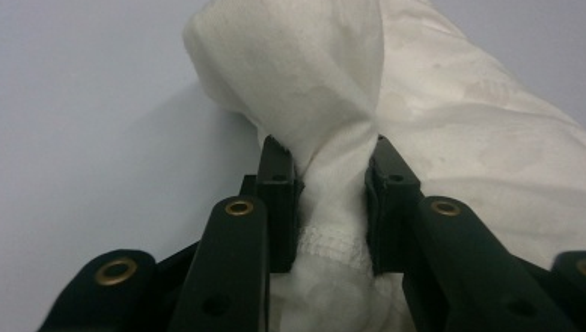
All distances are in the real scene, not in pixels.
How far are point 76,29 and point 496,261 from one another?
0.164 metres

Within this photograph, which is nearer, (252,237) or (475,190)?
(252,237)

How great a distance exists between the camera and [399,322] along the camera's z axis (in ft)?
0.271

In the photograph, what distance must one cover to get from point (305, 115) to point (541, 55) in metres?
0.128

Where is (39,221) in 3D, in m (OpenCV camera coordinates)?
(-0.077, 0.017, 0.100)

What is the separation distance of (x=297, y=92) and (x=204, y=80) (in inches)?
1.18

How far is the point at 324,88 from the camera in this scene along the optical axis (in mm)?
88

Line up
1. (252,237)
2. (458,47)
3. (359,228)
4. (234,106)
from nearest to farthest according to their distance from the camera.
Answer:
(252,237)
(359,228)
(234,106)
(458,47)

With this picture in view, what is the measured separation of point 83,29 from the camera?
13.5 centimetres

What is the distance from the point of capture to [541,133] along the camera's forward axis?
10.8cm

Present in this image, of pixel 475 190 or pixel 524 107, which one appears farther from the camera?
pixel 524 107

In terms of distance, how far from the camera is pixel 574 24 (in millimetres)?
157

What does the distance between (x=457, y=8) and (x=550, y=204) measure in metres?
0.105

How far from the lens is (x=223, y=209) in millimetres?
75

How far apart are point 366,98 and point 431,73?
1.77 inches

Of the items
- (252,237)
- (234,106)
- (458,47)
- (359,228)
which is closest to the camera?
(252,237)

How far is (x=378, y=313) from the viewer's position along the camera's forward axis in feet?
0.268

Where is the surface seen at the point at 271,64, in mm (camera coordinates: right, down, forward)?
(-5, -27, 86)

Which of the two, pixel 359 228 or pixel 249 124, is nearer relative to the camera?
pixel 359 228

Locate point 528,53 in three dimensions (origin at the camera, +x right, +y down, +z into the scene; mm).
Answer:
(107, -51, 146)

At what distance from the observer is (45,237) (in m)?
0.099

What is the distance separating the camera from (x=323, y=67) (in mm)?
87
